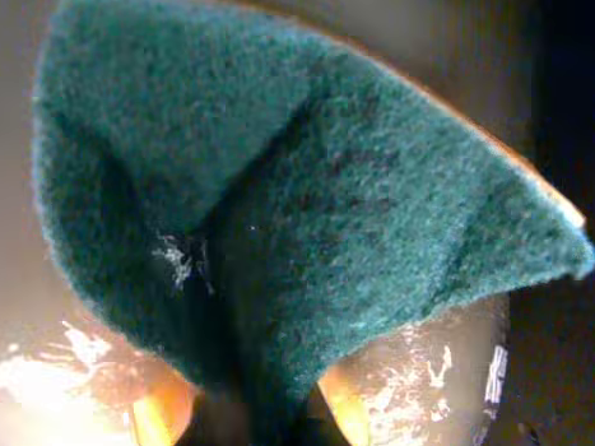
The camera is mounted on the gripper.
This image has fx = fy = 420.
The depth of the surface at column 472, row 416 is 123 mm.
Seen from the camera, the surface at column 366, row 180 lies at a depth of 84 mm.
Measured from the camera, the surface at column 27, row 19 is 67 mm away.
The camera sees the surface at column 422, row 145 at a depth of 84 mm.
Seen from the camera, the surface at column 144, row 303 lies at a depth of 90 mm.
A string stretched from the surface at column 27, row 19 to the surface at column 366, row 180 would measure 68 mm.
